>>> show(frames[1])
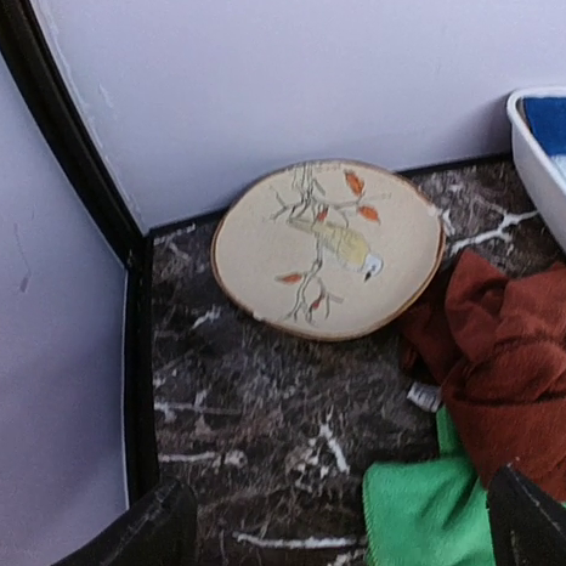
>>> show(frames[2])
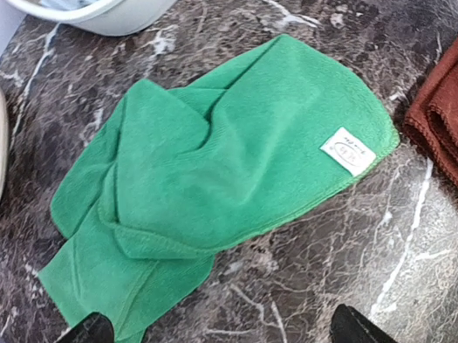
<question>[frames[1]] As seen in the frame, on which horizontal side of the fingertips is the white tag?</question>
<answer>Right.</answer>
